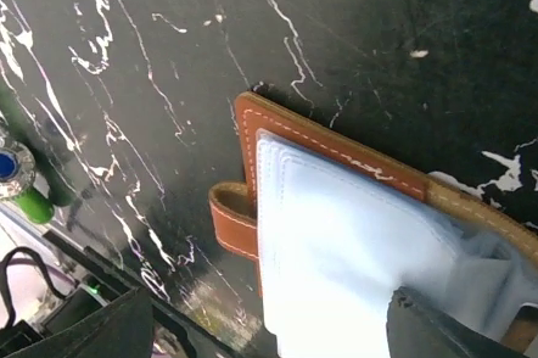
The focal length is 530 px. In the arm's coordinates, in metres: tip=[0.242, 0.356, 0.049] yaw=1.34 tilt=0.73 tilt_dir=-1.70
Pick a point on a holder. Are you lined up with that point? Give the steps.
Holder: pixel (343, 259)
Going straight down, the gripper lands at: (306, 258)
Gap right in the image ≈ 0.012 m
Gap up in the image ≈ 0.008 m
Image right, in the arm's axes = (cos(yaw), sin(yaw)) = (cos(1.34), sin(1.34)) = (0.229, 0.973)
Image up, in the arm's axes = (-sin(yaw), cos(yaw)) = (-0.973, 0.229)
Move = gap right * image right + gap up * image up = 0.012 * (0.229, 0.973) + 0.008 * (-0.973, 0.229) = (-0.005, 0.014) m
Target = tip + move = (0.242, 0.356) + (-0.005, 0.014) = (0.237, 0.370) m
Distance to move = sqrt((-0.005)^2 + 0.014^2) = 0.015 m
Lined up (within 0.02 m)? 0.015 < 0.02, so yes
